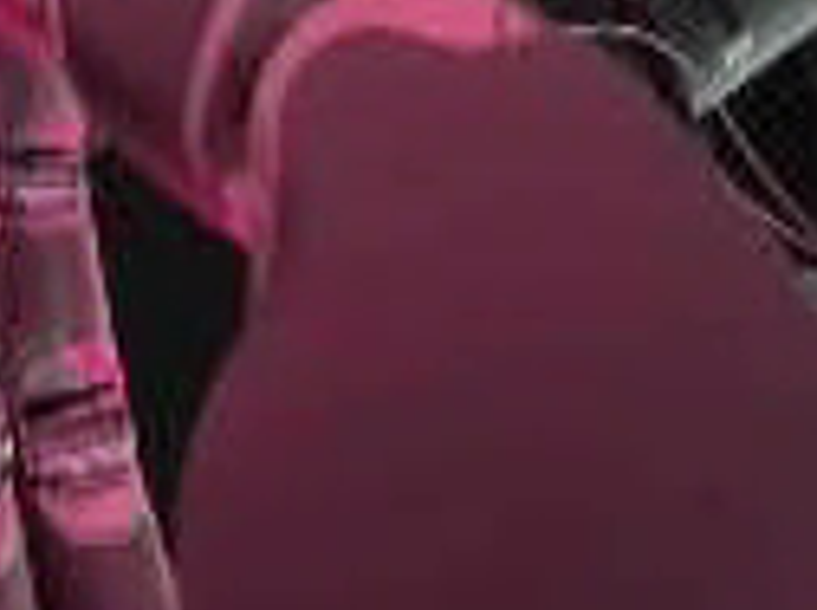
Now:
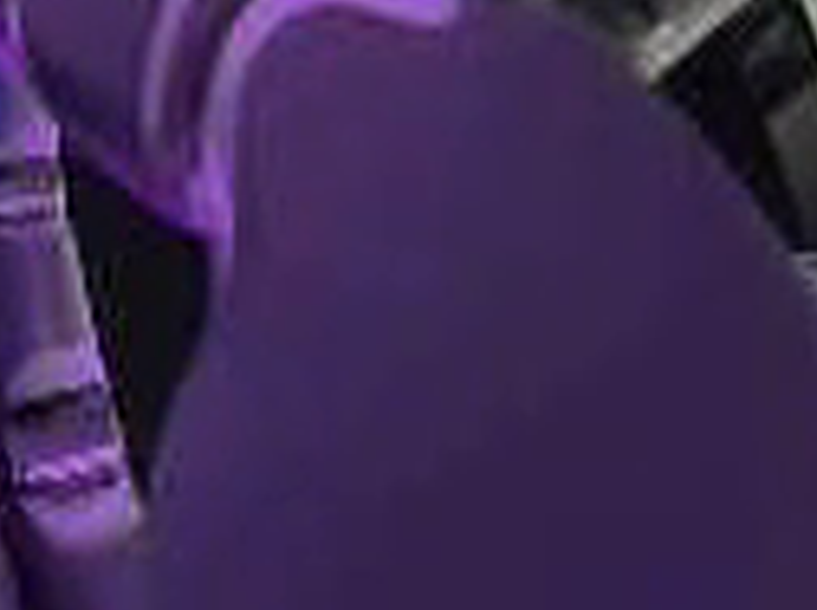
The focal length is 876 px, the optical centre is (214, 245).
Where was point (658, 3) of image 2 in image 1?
[740, 16]
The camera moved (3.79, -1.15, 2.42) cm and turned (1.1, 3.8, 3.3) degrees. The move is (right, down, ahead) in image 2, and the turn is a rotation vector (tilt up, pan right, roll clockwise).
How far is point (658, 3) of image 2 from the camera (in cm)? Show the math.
In image 1: (740, 16)
Lens distortion: too large to triangulate
Estimated depth ≈ 132.9 cm
